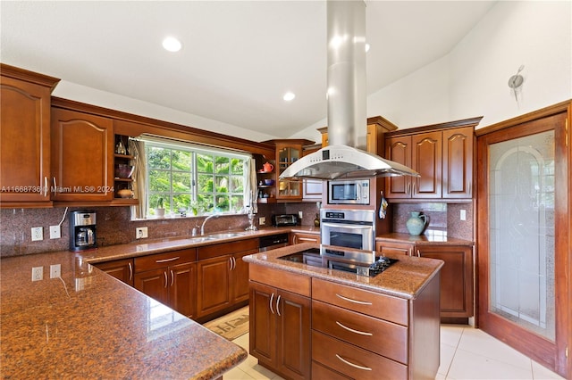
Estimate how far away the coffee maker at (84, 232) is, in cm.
242.4
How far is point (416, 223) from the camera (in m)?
3.41
